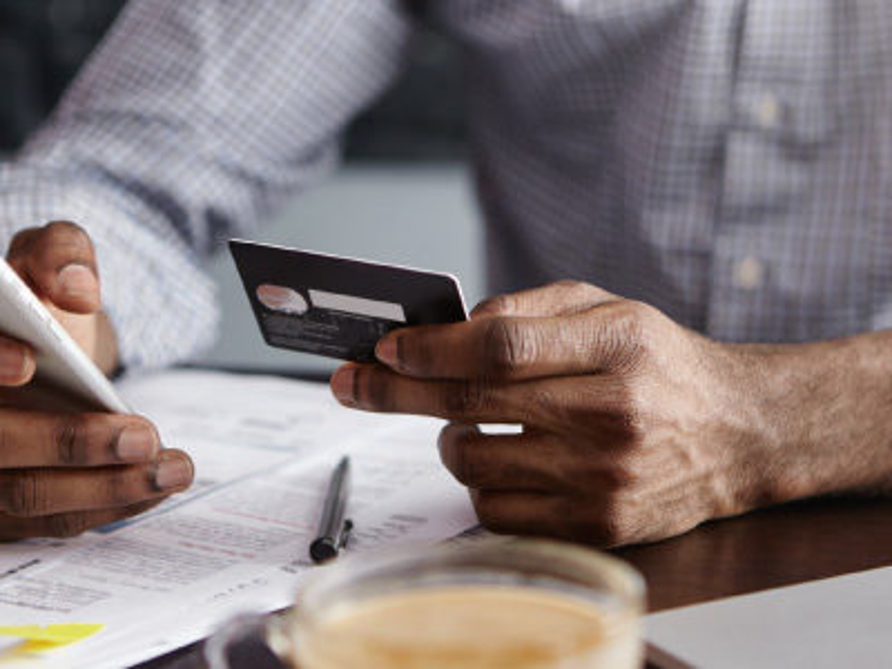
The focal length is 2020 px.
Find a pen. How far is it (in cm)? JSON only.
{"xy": [333, 516], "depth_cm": 79.1}
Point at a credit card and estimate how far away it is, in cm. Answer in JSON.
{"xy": [337, 299], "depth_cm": 74.5}
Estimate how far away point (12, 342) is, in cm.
78.3
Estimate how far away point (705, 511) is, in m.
0.789
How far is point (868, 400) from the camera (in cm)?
82.9
